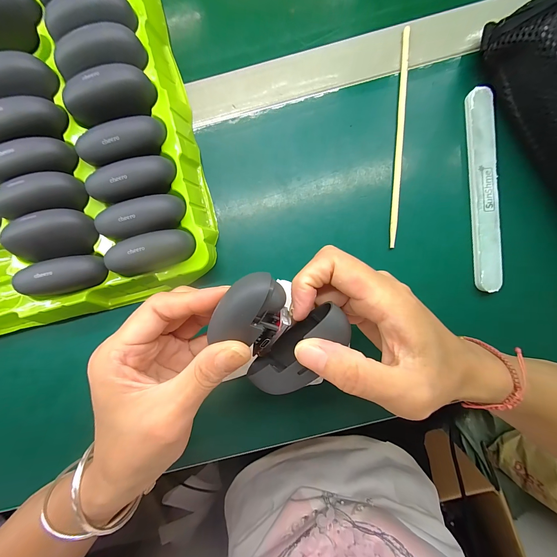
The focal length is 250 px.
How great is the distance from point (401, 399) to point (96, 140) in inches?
10.00

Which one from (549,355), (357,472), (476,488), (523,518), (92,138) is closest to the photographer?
(92,138)

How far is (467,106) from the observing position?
0.220m

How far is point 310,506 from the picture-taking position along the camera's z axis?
11.17 inches

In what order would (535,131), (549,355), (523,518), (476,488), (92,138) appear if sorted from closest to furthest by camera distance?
(92,138) → (535,131) → (549,355) → (476,488) → (523,518)

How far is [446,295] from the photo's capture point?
0.233m

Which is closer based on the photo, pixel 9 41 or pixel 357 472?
pixel 9 41

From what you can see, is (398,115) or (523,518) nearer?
(398,115)

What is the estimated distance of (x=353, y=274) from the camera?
131 mm

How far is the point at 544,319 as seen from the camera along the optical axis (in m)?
0.238

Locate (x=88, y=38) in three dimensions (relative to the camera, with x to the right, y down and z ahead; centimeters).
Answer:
(-14.0, -17.7, 18.6)

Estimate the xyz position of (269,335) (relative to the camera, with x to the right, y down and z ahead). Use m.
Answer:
(-0.005, 0.031, 0.137)

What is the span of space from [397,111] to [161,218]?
22.3 cm

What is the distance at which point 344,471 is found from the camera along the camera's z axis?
1.087 feet

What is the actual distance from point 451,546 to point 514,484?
0.721 metres

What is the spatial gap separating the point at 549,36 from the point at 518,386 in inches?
9.39

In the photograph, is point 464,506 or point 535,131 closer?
point 535,131

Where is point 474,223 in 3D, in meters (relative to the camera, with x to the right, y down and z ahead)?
(0.173, -0.048, 0.222)

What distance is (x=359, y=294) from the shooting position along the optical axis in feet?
0.436

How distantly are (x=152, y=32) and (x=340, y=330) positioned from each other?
0.280 meters

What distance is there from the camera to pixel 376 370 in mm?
121

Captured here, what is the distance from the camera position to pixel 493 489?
1.717 feet

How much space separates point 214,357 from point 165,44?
27.2cm
